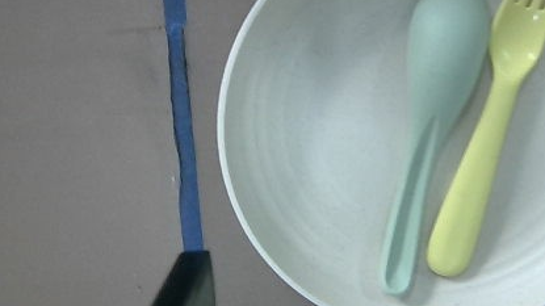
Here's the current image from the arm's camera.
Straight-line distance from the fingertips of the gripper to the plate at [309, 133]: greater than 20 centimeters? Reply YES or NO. NO
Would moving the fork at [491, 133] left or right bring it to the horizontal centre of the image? Left
